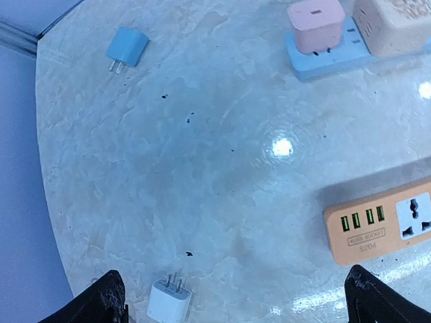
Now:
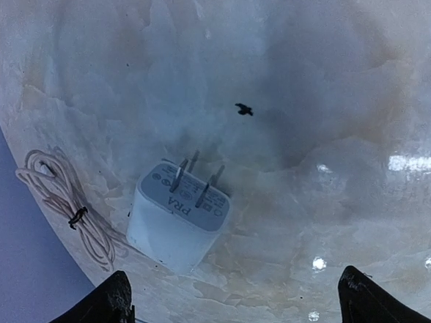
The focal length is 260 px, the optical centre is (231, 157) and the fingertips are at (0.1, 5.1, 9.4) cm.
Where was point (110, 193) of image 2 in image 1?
[137, 300]
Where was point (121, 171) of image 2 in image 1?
[143, 287]
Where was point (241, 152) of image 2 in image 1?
[191, 270]
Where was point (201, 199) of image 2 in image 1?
[177, 290]
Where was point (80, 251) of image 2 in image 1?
out of view
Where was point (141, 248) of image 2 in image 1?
[153, 316]
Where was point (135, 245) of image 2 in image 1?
[151, 315]
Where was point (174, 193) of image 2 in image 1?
[167, 287]
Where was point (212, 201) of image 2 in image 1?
[182, 291]
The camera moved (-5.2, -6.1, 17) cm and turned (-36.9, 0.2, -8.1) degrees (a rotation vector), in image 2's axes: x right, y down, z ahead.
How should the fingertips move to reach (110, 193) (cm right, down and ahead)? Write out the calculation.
In image 1: (137, 300)
Lens distortion: too large to triangulate
Depth by eye: about 15.2 cm
Right of the camera: about -7.7 cm
Down from the camera: about 2.3 cm
Offset = (right, down, depth) - fingertips = (-7.7, 2.3, 15.2) - (0.1, 5.1, 9.4) = (-7.8, -2.8, 5.8) cm
If I closed now, would that point be between the fingertips? no
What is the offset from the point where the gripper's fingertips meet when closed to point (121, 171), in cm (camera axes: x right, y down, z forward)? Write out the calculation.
In image 1: (143, 287)
Lens distortion: too large to triangulate
Depth by eye: about 13.7 cm
Right of the camera: about -6.2 cm
Down from the camera: about 0.8 cm
Offset = (right, down, depth) - fingertips = (-6.2, 0.8, 13.7) - (0.1, 5.1, 9.4) = (-6.3, -4.3, 4.3) cm
If I closed now, would that point be between the fingertips? no
